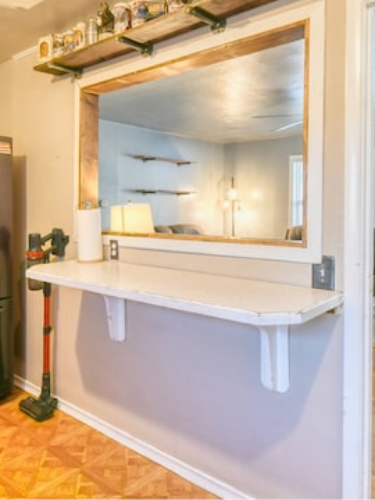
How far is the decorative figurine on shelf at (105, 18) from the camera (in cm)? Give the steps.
Endpoints: (104, 2), (104, 36)
Physical span ≈ 17.5 cm
Apparent span = 36 − 2 = 34 px
Focal length ≈ 420 px
Depth = focal length × physical span / apparent span = 420 × 17.5 / 34 = 216.2 cm
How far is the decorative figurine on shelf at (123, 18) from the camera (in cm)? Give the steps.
Endpoints: (121, 2), (123, 32)
Physical span ≈ 14.4 cm
Apparent span = √((123 − 121)² + (32 − 2)²) = 30 px
Depth = focal length × physical span / apparent span = 420 × 14.4 / 30 = 201.6 cm
